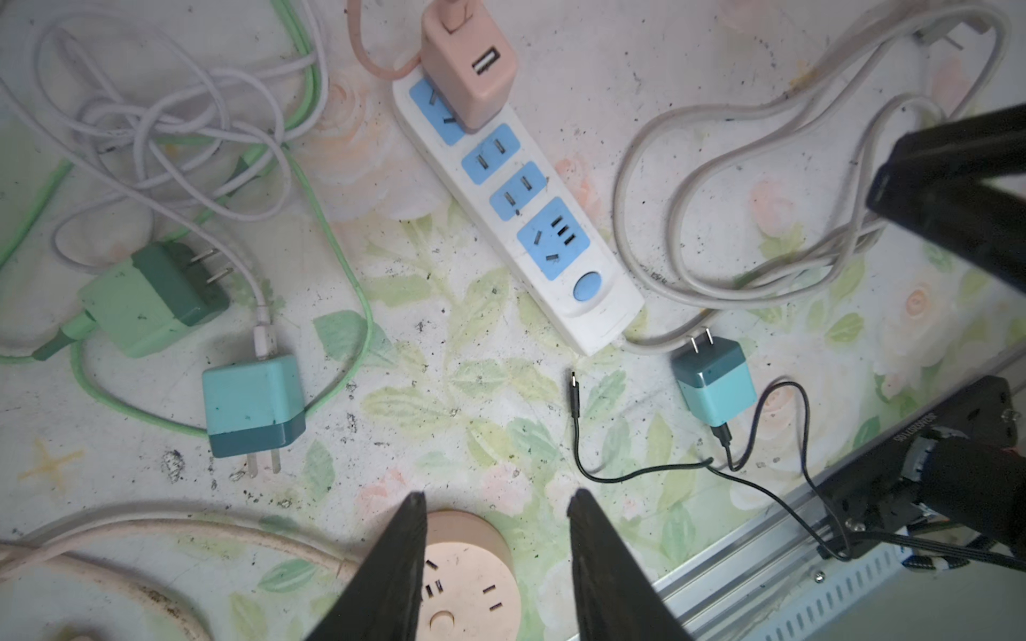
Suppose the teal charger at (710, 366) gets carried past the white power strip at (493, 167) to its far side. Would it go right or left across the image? Left.
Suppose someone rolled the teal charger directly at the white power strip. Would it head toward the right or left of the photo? Left.
